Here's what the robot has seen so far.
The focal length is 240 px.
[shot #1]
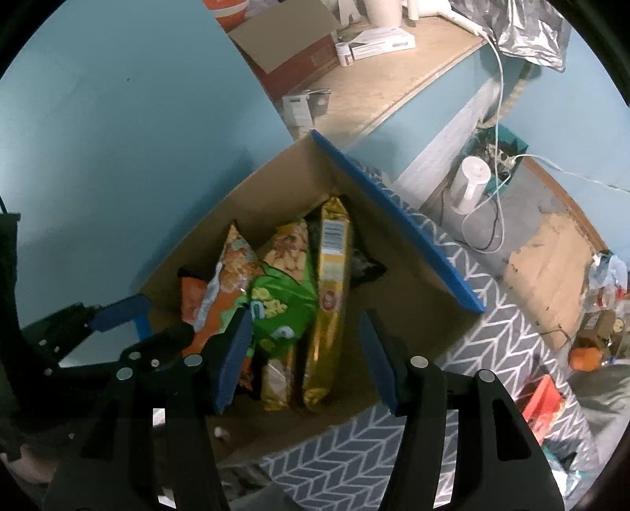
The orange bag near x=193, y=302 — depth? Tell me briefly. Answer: About 24.0 centimeters from the camera.
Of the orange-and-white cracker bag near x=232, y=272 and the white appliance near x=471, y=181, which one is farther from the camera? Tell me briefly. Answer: The farther one is the white appliance.
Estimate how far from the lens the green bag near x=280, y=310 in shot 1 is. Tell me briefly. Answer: Its depth is about 20.9 centimeters.
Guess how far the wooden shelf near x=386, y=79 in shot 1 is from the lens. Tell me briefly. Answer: Depth: 30.6 centimeters.
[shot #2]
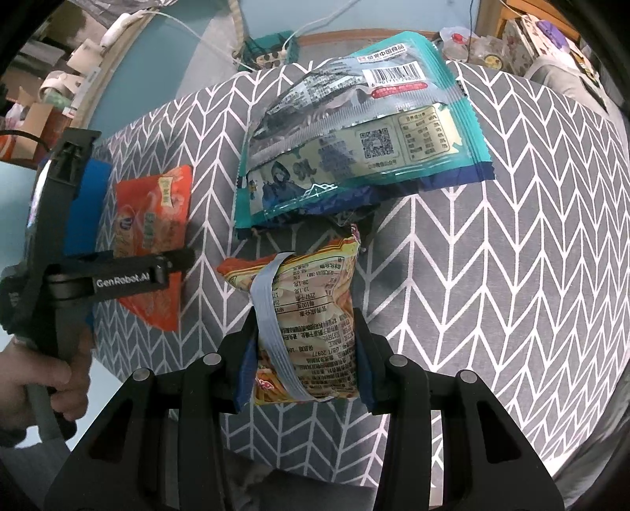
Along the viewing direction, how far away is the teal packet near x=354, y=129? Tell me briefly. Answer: 11.5 centimeters, roughly.
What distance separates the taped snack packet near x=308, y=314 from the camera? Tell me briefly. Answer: The taped snack packet near x=308, y=314 sits about 9.1 centimeters away.
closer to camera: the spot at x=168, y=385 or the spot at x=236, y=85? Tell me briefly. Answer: The spot at x=168, y=385, by the look of it.
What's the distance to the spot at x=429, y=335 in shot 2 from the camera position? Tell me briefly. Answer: 14.8 centimeters.
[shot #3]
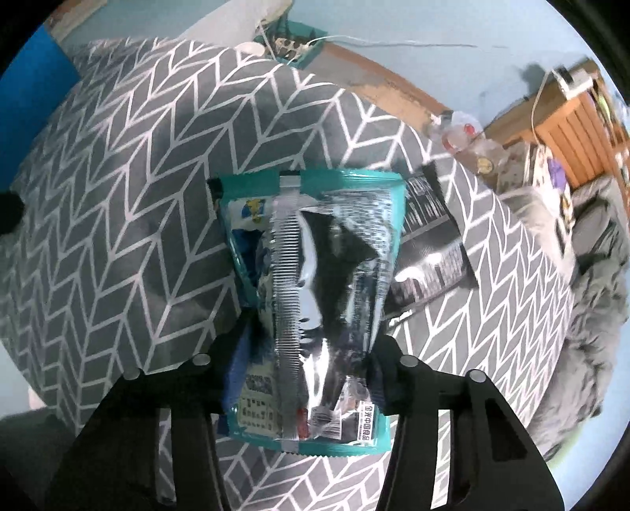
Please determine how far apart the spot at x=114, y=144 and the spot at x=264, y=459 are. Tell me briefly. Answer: Close to 28.7 centimeters.
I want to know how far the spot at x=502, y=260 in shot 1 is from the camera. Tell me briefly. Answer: Roughly 77.6 centimeters from the viewpoint.
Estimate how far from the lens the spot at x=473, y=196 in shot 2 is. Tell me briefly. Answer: About 14.3 centimeters from the camera.
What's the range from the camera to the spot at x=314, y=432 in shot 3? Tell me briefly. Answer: The spot at x=314, y=432 in shot 3 sits about 8.7 centimeters away.
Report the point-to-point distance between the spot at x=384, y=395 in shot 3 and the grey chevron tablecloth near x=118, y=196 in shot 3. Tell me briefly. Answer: About 20.7 centimeters apart.
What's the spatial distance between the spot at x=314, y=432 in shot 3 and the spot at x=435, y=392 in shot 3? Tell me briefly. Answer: approx 5.8 centimeters
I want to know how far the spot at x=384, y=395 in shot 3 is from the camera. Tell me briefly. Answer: Approximately 6.8 centimeters.
